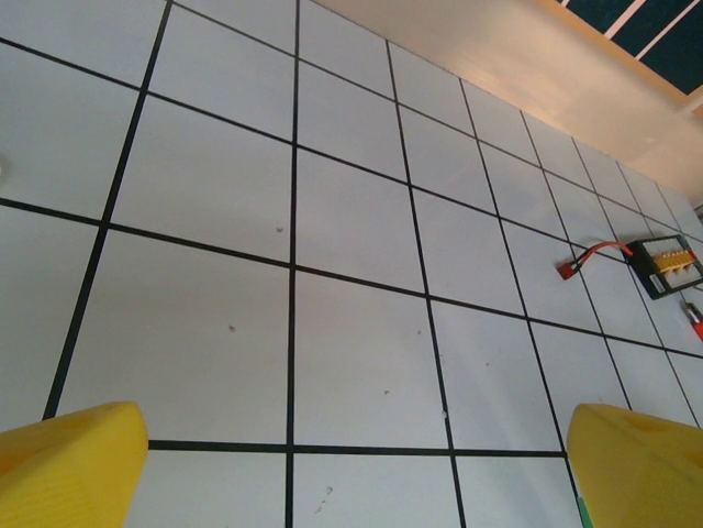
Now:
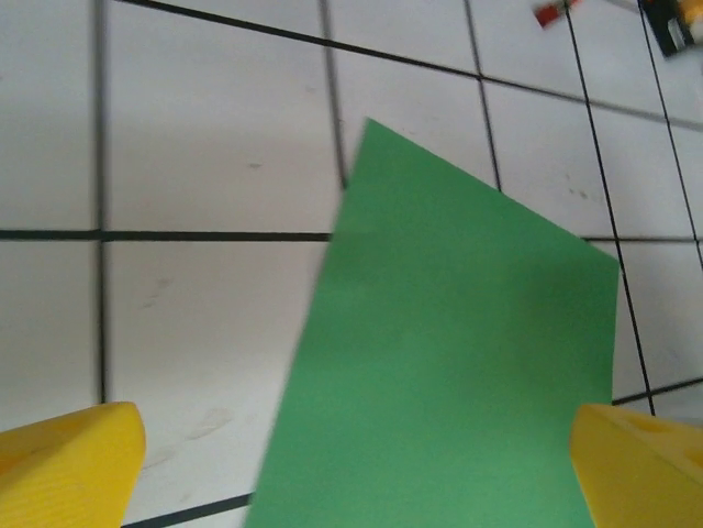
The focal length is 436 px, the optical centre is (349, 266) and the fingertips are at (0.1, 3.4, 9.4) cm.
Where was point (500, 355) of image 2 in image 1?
out of view
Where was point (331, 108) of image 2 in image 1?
[434, 346]
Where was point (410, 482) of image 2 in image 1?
out of view
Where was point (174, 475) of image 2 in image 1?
out of view
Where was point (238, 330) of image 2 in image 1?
out of view
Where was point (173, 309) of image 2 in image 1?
[335, 514]
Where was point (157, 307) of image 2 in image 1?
[324, 512]
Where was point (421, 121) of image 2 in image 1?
[493, 354]
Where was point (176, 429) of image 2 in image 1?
out of view
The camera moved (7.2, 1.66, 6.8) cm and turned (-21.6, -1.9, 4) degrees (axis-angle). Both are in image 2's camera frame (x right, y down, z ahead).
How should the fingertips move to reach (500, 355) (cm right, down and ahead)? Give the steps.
Match in image 1: out of view, so can't triangulate
Depth ≈ 22.5 cm
Right of the camera = (x - centre x) · depth / focal length = (500 - 349) · 22.5 / 436 = 7.8 cm
Down from the camera = (y - centre y) · depth / focal length = (355 - 266) · 22.5 / 436 = 4.6 cm
From the fingertips = (right, down, depth) - fingertips = (7.8, 4.6, 22.5) - (0.1, 3.4, 9.4) = (7.7, 1.2, 13.1) cm
Is that point where the fingertips would close? no
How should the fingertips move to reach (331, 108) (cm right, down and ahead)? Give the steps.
Match in image 1: (434, 346)
Lens distortion: small
With the camera's turn undone = (434, 346) rotated by (21.6, 1.9, -4) degrees = (449, 173)
Parallax in x = 449 - 331 = 118 px
Pixels from centre = 449 - 349 = 100 px
Depth = (focal length · move right - pixels from centre · move ahead) / parallax = (436 · 7.2 - 100 · 6.8) / 118 = (3139.2 - 680) / 118 = 2459.2 / 118 = 20.8 cm
Right of the camera = (x - centre x) · depth / focal length = (331 - 349) · 20.8 / 436 = -0.9 cm
Down from the camera = (y - centre y) · depth / focal length = (108 - 266) · 20.8 / 436 = -7.5 cm
From the fingertips = (right, down, depth) - fingertips = (-0.9, -7.5, 20.8) - (0.1, 3.4, 9.4) = (-1.0, -10.9, 11.4) cm
Is that point where the fingertips would close? no
